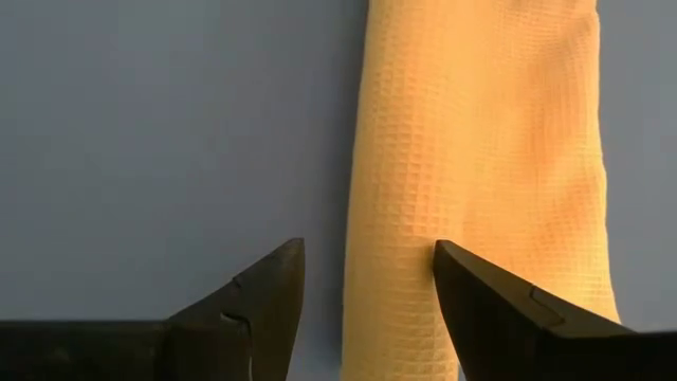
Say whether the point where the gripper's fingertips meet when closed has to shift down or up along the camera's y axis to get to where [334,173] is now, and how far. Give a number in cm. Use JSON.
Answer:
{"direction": "up", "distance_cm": 2.7}

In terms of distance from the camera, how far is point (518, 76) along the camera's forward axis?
157mm

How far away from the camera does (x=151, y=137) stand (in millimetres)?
132

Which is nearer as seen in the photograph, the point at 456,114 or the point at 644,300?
the point at 456,114

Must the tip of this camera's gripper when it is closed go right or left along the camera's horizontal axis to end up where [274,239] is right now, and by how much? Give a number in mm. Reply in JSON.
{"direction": "left", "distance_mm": 38}

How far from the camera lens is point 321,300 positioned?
0.485 ft

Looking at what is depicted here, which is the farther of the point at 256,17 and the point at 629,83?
the point at 629,83

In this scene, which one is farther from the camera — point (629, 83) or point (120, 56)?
point (629, 83)

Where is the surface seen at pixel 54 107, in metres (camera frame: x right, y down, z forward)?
(-0.102, -0.031, 0.121)

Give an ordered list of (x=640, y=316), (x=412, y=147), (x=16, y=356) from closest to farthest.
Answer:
(x=16, y=356) < (x=412, y=147) < (x=640, y=316)

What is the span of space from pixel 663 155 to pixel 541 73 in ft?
0.540

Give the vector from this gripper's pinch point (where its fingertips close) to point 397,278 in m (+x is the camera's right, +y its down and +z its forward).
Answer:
(0.008, 0.010, 0.004)

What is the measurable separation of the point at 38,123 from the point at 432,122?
139mm

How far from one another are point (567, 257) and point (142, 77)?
0.189 m

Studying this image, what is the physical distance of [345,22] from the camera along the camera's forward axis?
0.169m

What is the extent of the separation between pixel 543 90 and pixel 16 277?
0.723ft

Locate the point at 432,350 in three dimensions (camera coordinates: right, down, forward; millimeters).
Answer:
(30, 51, 109)

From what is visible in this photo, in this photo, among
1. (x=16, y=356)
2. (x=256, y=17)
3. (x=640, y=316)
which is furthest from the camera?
(x=640, y=316)

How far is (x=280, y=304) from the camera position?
2.96 inches

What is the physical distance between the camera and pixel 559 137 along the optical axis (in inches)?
6.05

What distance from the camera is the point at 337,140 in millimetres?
160

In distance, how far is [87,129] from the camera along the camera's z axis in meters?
0.124

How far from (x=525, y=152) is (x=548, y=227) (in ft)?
0.111

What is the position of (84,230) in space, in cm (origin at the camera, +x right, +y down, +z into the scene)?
(-9.1, 1.3, 12.0)

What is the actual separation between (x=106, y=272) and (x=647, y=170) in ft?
1.062

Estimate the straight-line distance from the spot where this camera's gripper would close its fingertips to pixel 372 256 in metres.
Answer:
0.008

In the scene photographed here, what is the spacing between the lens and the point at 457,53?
0.443 feet
